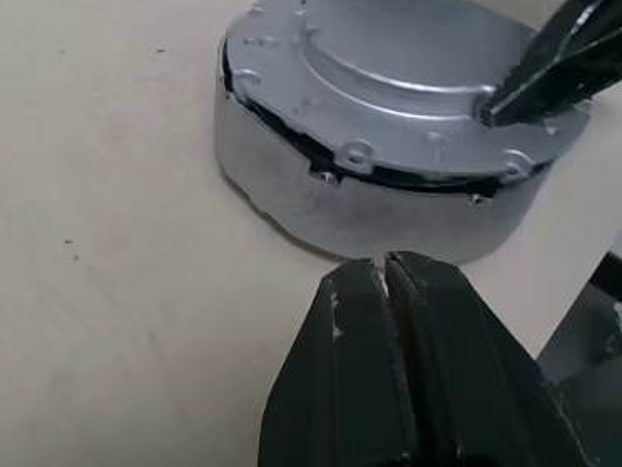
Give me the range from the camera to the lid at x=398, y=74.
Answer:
14.5 centimeters
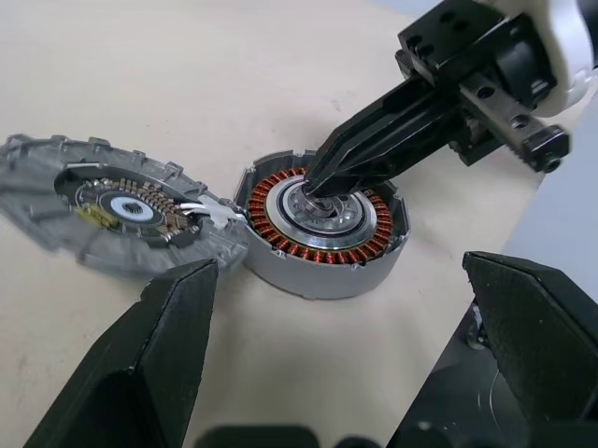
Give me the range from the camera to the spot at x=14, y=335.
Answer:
14.0 centimeters
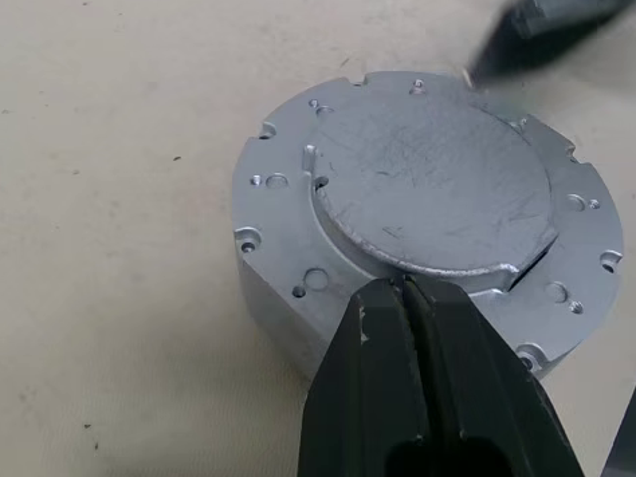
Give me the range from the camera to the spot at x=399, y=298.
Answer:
9.5 centimeters
